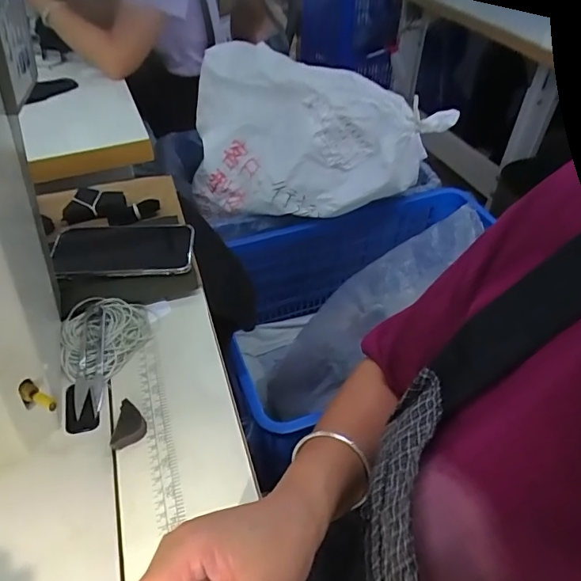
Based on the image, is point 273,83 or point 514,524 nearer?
point 514,524

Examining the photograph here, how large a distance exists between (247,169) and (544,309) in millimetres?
745

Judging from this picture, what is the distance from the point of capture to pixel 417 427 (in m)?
0.273

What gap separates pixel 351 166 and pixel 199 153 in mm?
466

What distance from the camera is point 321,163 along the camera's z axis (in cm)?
86.5

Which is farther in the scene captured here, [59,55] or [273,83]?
[59,55]

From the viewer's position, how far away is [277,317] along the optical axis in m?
1.074

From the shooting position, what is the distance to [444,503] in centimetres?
23.5

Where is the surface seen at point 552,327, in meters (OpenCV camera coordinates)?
(0.135, 0.019, 0.233)

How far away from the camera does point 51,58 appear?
3.410 ft

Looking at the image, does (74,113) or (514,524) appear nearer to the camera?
(514,524)

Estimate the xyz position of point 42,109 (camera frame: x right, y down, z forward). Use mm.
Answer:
(-515, -375, 944)

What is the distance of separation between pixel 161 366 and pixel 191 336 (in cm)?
5.1

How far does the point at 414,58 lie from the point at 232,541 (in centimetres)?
216.8

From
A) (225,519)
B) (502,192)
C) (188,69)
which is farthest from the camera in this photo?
(502,192)

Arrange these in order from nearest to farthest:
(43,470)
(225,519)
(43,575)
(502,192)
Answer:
(225,519)
(43,575)
(43,470)
(502,192)

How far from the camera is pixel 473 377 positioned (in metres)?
0.252

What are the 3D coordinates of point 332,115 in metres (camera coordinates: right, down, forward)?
(0.078, -0.321, 0.833)

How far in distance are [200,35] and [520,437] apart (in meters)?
1.415

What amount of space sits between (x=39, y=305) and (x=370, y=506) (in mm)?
384

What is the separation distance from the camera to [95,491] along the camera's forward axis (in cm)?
37.5

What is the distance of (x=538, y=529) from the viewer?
0.195 m

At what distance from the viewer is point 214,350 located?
493mm
